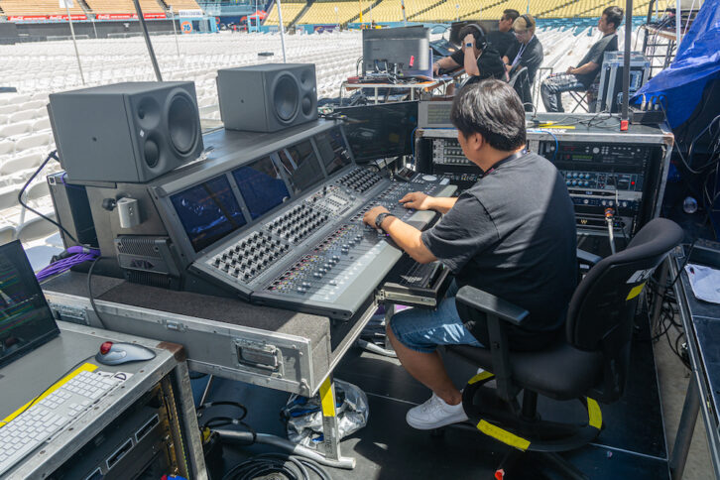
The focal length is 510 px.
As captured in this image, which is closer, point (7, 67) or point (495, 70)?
point (495, 70)

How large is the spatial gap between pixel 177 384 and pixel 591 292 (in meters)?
1.17

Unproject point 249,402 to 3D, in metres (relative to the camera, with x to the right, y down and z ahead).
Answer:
(-0.49, 0.72, 2.29)

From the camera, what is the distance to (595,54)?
579 centimetres

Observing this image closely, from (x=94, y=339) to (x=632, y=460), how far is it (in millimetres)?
1887

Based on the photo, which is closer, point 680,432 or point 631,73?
point 680,432

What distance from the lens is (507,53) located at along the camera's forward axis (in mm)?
5438

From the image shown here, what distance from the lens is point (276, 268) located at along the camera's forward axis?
1628mm

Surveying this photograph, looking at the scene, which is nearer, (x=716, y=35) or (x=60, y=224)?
(x=60, y=224)

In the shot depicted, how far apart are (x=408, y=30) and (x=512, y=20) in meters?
1.31

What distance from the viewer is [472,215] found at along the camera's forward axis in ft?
4.77

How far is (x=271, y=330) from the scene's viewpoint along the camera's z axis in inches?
53.5

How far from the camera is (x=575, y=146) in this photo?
253 centimetres

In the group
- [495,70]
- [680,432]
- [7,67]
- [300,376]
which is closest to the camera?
[300,376]

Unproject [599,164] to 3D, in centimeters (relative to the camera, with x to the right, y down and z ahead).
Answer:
(117, -37, 251)

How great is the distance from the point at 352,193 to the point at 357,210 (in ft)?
0.44

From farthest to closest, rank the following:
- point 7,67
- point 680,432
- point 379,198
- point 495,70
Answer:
point 7,67 > point 495,70 > point 379,198 > point 680,432

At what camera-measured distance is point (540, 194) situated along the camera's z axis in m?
1.48

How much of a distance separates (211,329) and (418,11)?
31518 millimetres

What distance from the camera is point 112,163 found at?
1.50 metres

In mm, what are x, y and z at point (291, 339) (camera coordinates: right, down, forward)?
(-179, 259, 1329)

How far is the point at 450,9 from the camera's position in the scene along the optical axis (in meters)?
28.6

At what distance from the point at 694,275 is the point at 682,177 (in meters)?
0.92
